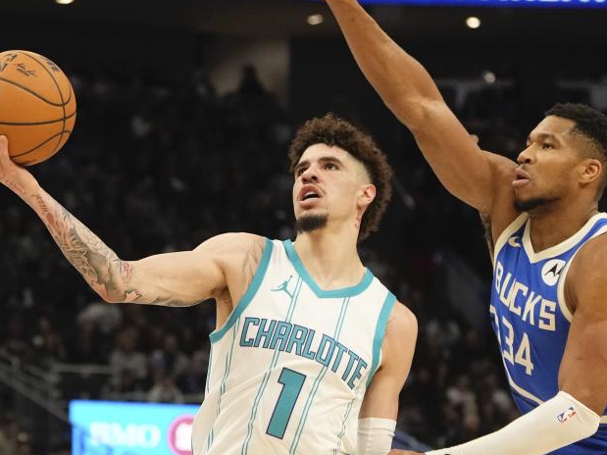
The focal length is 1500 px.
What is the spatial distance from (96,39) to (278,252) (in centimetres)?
2294

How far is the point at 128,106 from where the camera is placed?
83.2ft

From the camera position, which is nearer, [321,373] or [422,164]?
[321,373]

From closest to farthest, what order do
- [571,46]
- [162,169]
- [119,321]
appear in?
[119,321] → [162,169] → [571,46]

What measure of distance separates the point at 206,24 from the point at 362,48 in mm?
22401

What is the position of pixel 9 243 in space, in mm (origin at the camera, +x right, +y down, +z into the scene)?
(-4166, 229, 21399)

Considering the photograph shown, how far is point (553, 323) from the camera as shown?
5.50 meters

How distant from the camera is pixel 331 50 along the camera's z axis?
28.6m

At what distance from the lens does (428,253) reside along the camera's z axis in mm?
24306

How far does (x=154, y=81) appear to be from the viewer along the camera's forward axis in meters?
26.0

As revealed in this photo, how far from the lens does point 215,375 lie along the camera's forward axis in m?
5.47

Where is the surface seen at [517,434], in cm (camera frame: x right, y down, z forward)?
(73, 71, 511)

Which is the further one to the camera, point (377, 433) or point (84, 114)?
point (84, 114)

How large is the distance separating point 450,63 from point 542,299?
912 inches

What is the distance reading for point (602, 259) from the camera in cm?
536

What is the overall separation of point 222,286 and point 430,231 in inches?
759

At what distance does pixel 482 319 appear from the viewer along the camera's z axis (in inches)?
914

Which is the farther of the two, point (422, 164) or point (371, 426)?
point (422, 164)

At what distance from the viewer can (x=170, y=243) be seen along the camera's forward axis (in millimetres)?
22008

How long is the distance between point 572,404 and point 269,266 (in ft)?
4.03

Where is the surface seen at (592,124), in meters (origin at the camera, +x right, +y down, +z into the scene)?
(1.10, -0.40, 5.69)

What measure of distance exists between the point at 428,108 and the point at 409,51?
22.7 meters

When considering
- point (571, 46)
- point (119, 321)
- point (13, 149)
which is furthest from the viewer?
point (571, 46)
